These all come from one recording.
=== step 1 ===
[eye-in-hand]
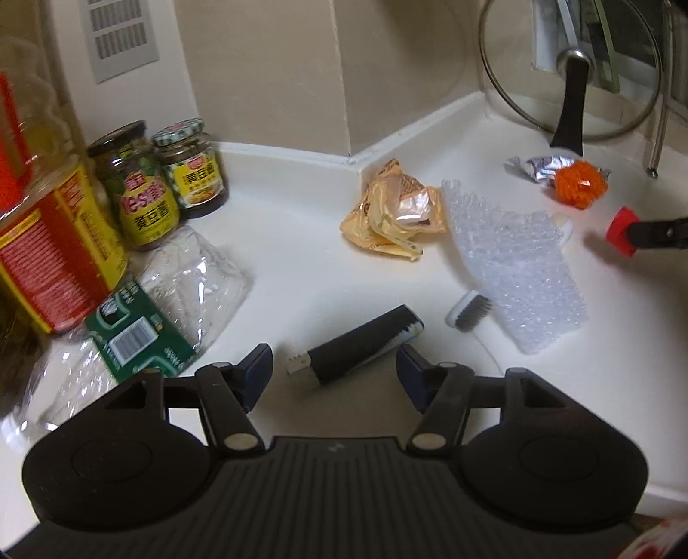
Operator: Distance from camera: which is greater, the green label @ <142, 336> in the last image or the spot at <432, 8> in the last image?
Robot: spot at <432, 8> in the last image
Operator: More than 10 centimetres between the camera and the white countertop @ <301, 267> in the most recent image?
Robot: yes
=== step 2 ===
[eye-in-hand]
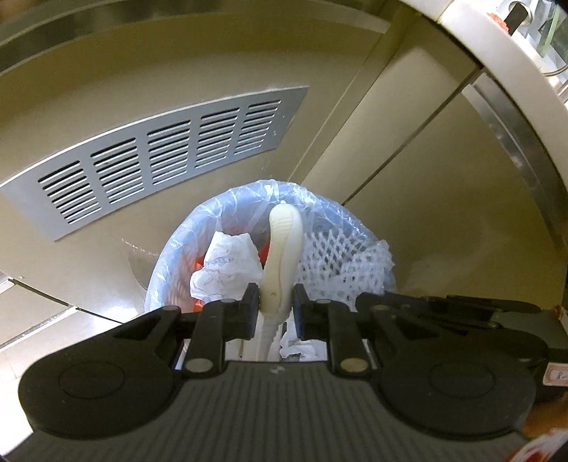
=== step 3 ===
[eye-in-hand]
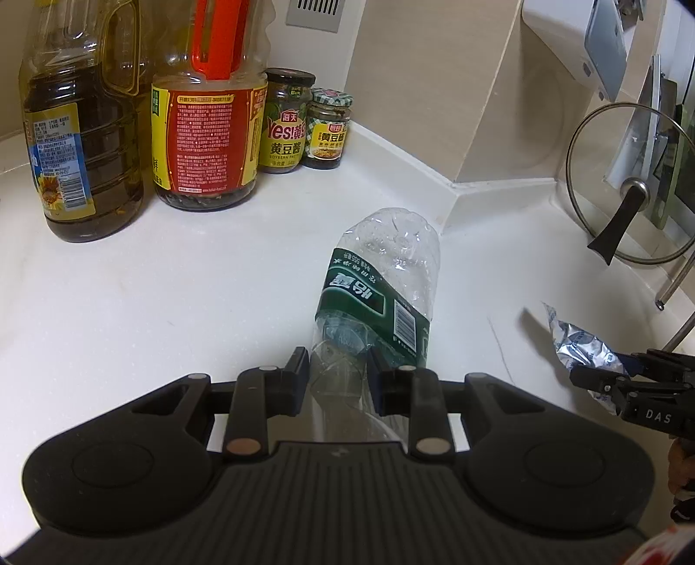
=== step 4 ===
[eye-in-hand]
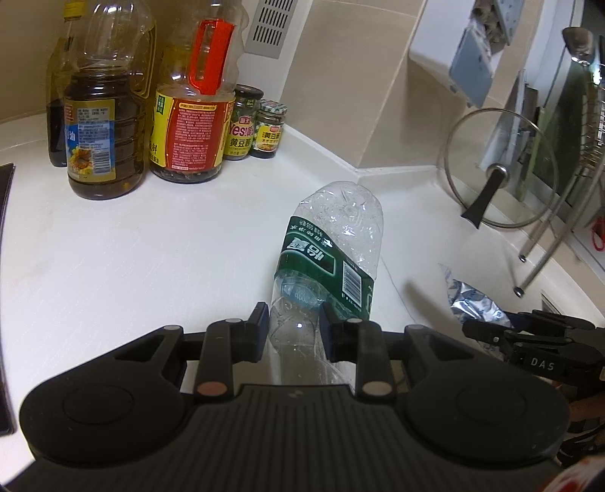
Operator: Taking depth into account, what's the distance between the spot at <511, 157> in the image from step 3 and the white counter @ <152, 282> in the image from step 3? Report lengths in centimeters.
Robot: 44.4
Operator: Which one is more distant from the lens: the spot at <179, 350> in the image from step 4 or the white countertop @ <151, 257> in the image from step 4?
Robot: white countertop @ <151, 257> in the image from step 4
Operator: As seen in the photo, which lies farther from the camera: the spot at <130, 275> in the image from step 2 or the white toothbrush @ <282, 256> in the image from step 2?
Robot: spot at <130, 275> in the image from step 2
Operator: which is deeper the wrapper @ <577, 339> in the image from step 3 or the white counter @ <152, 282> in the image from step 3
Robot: white counter
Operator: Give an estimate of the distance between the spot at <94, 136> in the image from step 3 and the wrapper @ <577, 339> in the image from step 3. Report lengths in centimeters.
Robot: 39.5
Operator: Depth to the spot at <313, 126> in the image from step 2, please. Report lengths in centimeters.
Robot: 26.4
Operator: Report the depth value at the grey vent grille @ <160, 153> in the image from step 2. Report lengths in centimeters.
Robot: 16.2
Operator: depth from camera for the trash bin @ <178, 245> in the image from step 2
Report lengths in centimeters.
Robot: 20.9
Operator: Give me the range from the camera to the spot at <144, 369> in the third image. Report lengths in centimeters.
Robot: 16.8
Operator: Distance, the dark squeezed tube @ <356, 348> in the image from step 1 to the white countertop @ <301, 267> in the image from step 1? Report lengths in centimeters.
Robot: 9.5
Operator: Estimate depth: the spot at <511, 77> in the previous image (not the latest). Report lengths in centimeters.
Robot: 25.9
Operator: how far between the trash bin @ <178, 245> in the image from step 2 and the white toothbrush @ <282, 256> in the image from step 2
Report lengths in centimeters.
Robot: 9.9
